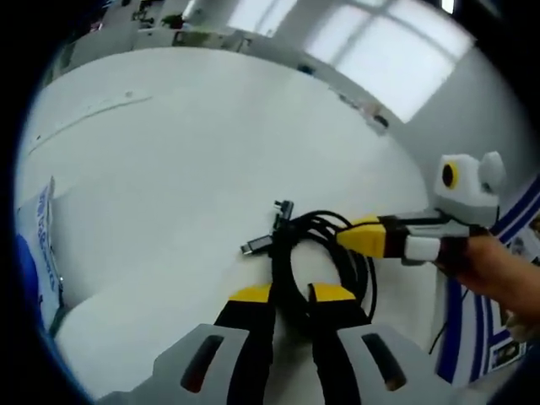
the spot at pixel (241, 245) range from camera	0.130 meters
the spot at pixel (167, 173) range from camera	0.133 meters
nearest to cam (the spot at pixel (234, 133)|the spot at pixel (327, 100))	The spot at pixel (234, 133)
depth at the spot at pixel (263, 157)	0.211 meters
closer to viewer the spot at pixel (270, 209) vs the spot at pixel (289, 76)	The spot at pixel (270, 209)
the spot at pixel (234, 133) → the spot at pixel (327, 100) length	0.629 meters
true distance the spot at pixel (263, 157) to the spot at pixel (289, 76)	0.720 meters
